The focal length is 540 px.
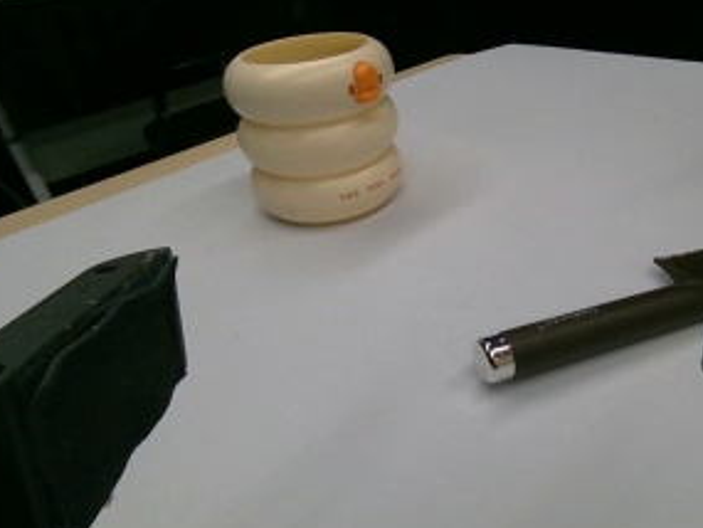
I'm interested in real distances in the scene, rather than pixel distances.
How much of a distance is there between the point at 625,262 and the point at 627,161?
0.130m

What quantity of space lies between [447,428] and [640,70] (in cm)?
49.8

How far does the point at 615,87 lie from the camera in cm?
49.0

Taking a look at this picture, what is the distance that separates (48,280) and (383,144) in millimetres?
215

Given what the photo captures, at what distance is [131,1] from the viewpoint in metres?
1.065

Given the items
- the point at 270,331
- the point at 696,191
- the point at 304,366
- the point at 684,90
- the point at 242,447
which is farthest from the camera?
the point at 684,90

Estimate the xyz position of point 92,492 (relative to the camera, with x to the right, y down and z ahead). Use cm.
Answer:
(-3.3, 2.9, 7.2)

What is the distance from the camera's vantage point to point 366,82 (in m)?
0.298

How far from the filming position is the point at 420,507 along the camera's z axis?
0.578ft

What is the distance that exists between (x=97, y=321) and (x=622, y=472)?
0.172 m

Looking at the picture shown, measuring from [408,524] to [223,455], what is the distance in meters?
0.077

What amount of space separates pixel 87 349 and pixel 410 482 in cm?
14.1

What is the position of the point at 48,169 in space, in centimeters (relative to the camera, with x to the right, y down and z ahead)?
(-84.9, -26.8, 160.3)

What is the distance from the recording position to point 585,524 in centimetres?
16.1

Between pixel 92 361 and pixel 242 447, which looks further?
pixel 242 447

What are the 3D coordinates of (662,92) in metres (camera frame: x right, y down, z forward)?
(0.288, -0.159, 0.466)

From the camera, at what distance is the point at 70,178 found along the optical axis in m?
1.650

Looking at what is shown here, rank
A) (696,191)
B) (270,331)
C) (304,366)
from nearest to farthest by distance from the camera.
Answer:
(304,366) < (270,331) < (696,191)

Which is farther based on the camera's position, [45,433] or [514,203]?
[514,203]

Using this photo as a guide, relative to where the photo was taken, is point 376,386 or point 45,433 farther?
point 376,386

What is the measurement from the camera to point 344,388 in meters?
0.226

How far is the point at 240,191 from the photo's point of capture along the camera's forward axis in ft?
1.331

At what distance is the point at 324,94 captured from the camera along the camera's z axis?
0.294 meters
